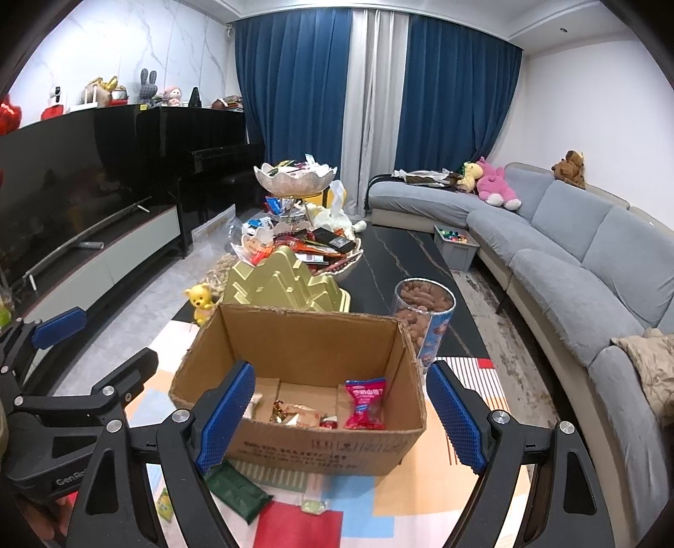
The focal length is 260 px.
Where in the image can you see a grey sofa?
[581,261]

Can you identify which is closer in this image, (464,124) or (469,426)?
(469,426)

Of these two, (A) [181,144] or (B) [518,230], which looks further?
(A) [181,144]

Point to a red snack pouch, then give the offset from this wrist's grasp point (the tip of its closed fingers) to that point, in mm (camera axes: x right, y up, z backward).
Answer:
(365,403), offset (31, -112, -189)

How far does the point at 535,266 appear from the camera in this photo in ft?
2.95

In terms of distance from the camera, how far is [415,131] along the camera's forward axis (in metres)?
2.16

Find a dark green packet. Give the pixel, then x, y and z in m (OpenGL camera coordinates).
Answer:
(238, 491), at (-0.123, -0.243, -0.225)

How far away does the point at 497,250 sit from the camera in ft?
4.08

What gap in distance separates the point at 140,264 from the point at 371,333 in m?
1.49

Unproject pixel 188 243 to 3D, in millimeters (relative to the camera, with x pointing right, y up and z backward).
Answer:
(-1123, 348, -1659)

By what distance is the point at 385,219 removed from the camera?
6.146 ft

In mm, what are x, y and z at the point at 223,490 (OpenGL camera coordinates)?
(-143, -244, -222)

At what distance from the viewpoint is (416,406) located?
21.6 cm

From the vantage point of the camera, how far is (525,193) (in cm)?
172.4

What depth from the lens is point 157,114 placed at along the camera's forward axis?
3.565 ft

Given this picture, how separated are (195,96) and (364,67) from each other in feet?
5.15

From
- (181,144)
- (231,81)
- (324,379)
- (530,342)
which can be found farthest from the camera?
(231,81)

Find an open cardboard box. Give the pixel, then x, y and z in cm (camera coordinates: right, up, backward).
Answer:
(320, 451), at (-1.9, -15.1, -20.9)

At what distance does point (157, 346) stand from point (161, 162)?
5.136 ft

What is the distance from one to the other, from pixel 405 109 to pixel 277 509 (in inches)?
111.18

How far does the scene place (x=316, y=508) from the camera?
0.22 meters
